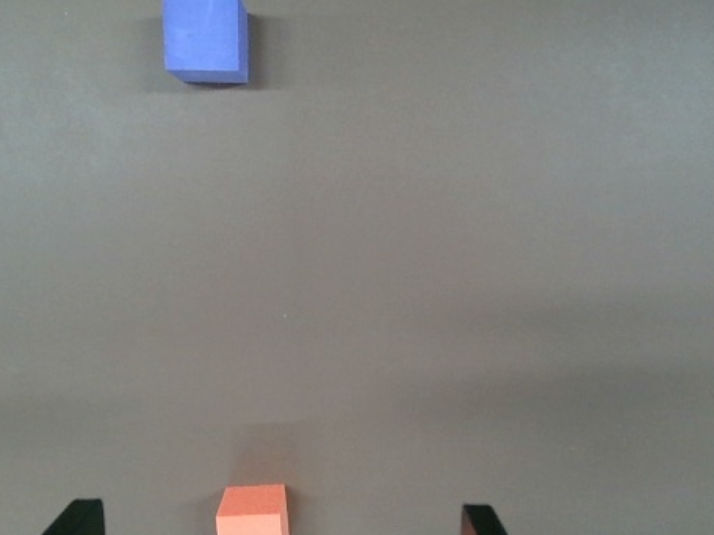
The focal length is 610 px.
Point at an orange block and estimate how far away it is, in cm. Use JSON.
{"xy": [254, 532], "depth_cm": 55.9}
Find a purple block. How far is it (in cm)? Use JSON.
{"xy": [207, 36], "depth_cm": 47.2}
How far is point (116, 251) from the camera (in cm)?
56.6
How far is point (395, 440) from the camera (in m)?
0.602
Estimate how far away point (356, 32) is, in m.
0.533
